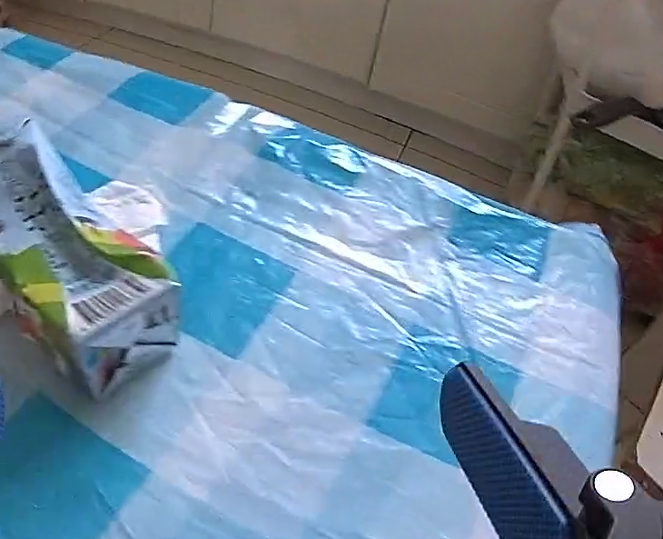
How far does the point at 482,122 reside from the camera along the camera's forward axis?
102.9cm

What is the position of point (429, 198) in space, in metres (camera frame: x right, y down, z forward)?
(0.054, -0.037, 0.300)

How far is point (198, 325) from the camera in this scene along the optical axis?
22.4 centimetres

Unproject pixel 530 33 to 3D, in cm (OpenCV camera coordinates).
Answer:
(36.5, -39.6, 87.4)

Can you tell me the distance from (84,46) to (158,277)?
1196 millimetres

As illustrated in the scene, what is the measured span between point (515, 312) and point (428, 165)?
0.863 m

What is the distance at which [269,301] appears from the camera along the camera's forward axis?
24.0 cm

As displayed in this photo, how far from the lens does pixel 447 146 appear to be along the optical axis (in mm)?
1130

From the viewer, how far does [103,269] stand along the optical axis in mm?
185

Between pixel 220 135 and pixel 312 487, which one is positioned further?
pixel 220 135

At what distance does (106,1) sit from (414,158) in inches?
32.17

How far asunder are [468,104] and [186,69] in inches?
24.00

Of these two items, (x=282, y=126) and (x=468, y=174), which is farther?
(x=468, y=174)

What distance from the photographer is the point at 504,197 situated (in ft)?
3.379

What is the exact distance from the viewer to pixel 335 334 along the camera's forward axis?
0.774 ft

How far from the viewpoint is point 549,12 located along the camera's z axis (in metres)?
0.836

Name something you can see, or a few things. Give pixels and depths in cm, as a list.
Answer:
- crushed milk carton (69,257): 18.6 cm

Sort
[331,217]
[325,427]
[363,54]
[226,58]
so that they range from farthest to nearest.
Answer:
1. [226,58]
2. [363,54]
3. [331,217]
4. [325,427]
